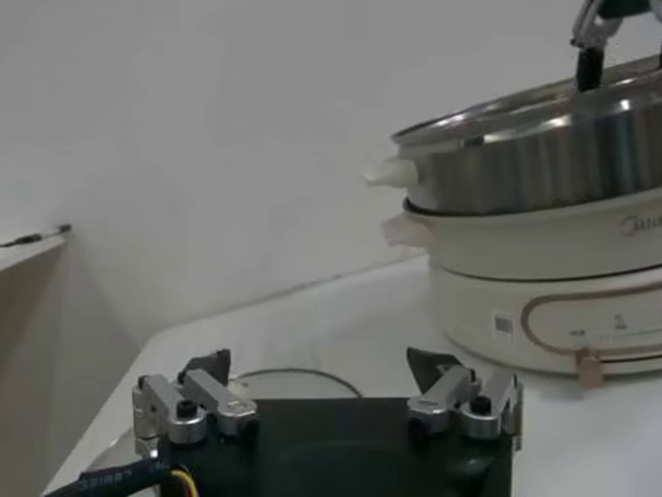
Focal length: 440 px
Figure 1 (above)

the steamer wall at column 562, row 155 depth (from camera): 0.311 meters
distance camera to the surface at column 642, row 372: 0.361 meters
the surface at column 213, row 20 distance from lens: 0.662 meters
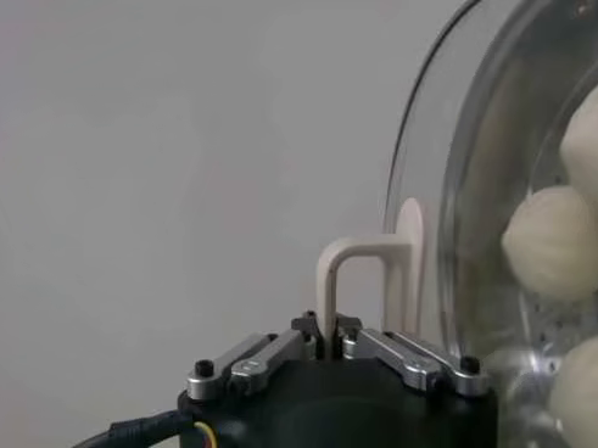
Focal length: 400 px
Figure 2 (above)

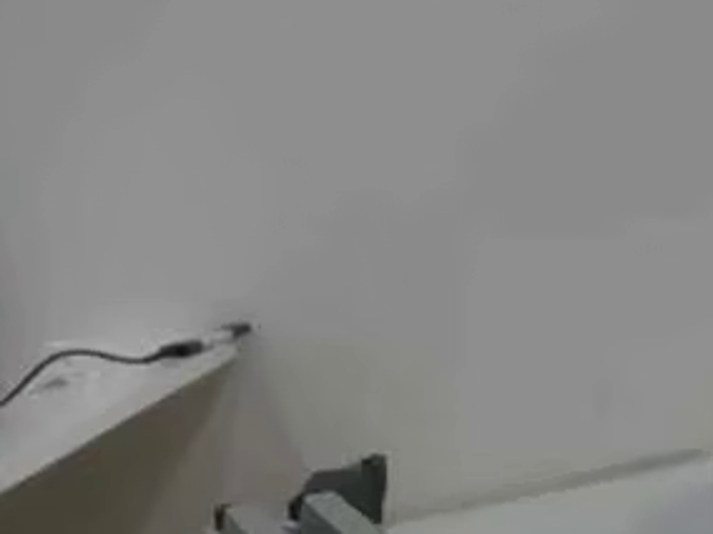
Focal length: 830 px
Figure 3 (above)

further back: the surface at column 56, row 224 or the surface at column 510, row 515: The surface at column 56, row 224
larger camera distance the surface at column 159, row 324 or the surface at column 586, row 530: The surface at column 159, row 324
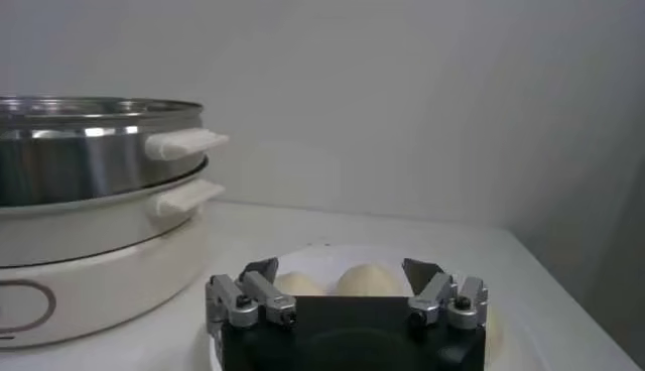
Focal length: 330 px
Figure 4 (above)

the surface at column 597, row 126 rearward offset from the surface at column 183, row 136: 0.228 meters
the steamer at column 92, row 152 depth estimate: 0.275 meters
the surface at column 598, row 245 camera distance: 0.627 meters
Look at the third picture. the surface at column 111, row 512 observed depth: 0.898 meters
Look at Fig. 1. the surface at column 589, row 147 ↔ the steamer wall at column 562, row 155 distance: 0.016 meters
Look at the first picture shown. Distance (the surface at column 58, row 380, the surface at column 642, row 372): 0.865 meters
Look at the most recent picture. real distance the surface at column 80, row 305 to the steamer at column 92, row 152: 0.141 meters
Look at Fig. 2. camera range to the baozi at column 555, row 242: 0.248 meters
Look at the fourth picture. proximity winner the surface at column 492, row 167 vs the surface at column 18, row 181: The surface at column 18, row 181
